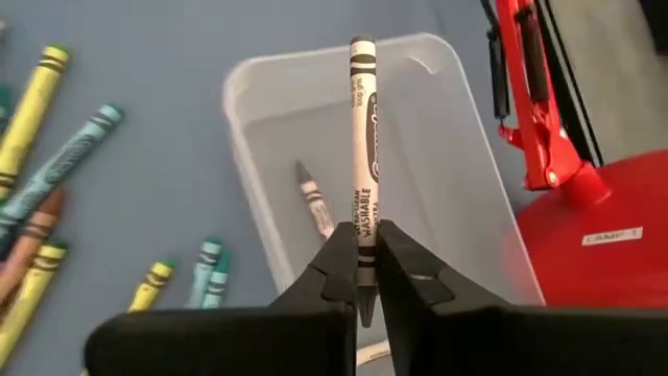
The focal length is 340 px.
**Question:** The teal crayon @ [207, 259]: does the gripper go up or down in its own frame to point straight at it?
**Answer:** Down.

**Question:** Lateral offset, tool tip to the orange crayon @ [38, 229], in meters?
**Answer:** Left 0.148 meters.

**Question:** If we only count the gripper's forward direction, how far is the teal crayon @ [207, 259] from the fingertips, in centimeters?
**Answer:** 5.9 centimeters.

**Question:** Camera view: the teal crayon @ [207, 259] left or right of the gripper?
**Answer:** Left.

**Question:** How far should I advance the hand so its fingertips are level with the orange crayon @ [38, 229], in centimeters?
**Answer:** 4.3 centimeters.

